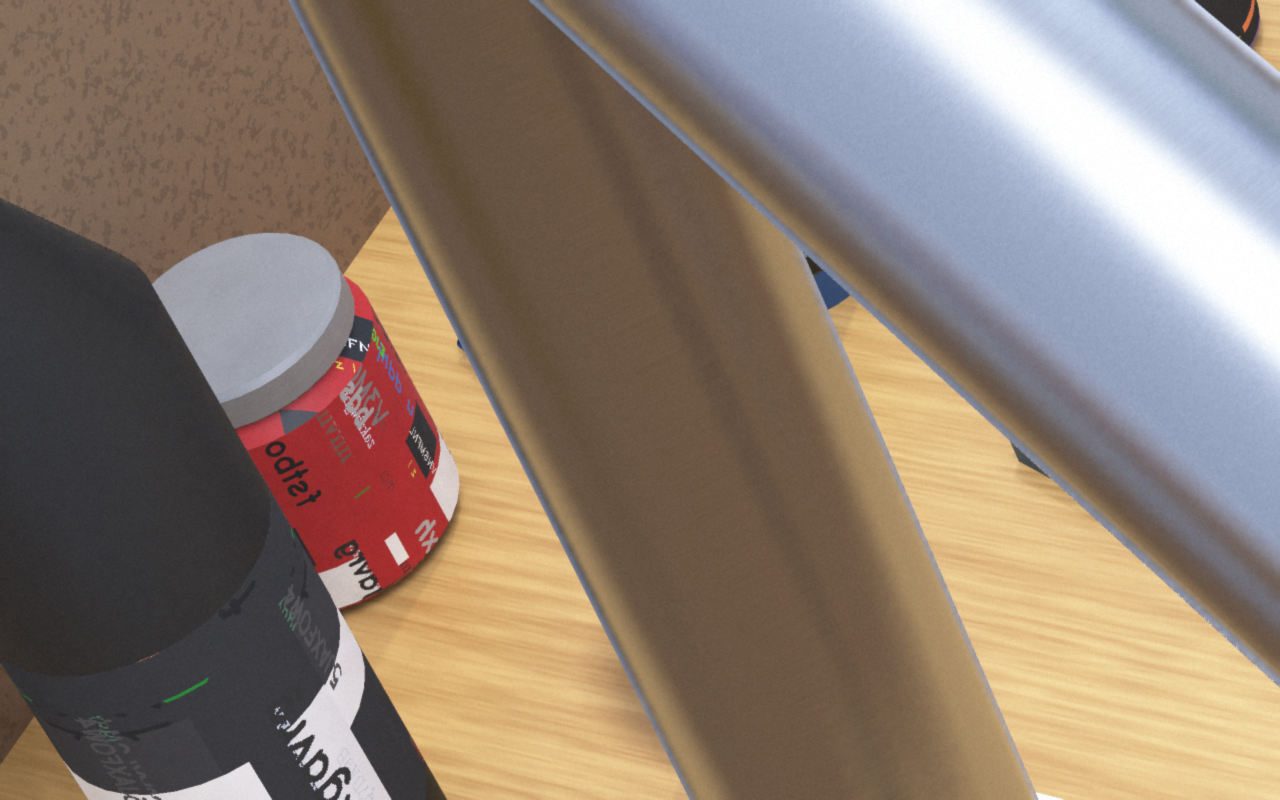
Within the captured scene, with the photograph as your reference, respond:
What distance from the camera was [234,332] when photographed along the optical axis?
160.7 centimetres

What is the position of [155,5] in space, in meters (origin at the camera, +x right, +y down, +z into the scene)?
(-0.154, -0.125, 1.677)

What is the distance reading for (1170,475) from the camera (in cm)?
74.2

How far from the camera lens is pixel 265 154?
5.678 ft

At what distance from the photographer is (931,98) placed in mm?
764

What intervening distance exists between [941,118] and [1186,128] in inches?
1.42

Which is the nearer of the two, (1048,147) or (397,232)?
(1048,147)

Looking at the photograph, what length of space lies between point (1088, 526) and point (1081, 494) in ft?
2.615

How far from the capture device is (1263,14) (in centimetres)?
169.8

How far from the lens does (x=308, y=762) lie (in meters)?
1.468

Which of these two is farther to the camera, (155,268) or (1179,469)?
(155,268)

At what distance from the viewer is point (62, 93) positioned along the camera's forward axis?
1645mm

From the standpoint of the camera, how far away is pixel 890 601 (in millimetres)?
1048

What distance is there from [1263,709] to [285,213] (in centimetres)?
41.8

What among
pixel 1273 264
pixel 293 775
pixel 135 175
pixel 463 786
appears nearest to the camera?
pixel 1273 264

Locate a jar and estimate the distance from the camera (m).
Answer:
(318, 405), 1.599 m

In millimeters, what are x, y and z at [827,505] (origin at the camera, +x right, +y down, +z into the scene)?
(36, 20, 1024)

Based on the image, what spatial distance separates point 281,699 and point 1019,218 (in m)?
0.724
